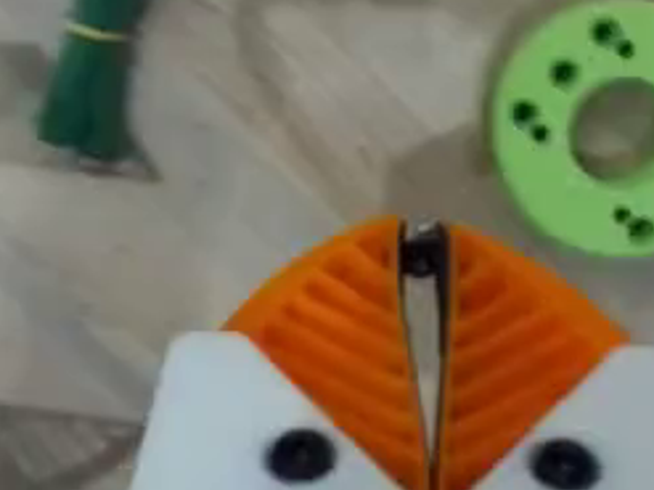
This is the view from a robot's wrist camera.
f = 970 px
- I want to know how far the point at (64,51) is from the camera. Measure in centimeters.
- approx. 33 centimeters
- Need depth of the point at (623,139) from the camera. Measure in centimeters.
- approx. 34 centimeters
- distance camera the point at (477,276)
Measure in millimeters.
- approx. 174 millimeters
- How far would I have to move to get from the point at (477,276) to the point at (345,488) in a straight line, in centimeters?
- approx. 5 centimeters
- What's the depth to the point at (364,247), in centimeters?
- approx. 18 centimeters
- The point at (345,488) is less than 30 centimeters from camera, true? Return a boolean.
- true
